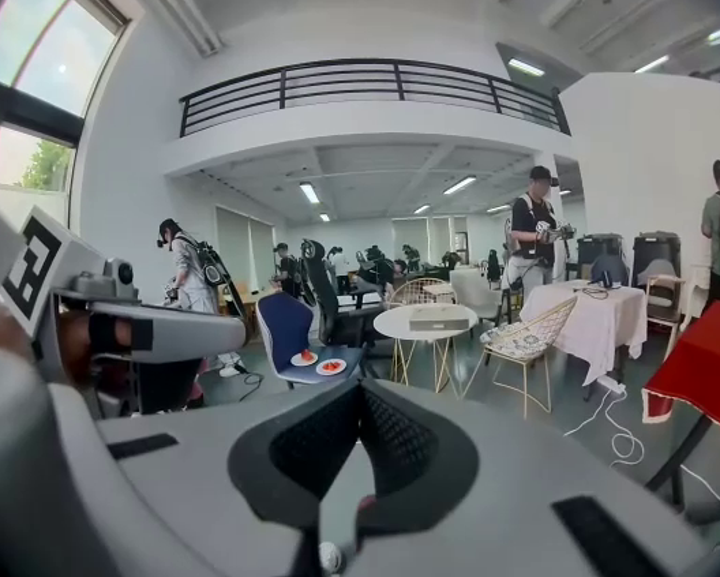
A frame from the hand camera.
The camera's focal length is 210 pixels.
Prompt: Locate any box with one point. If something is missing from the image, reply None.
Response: (438, 325)

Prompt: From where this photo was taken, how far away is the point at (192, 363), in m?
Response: 0.13 metres.

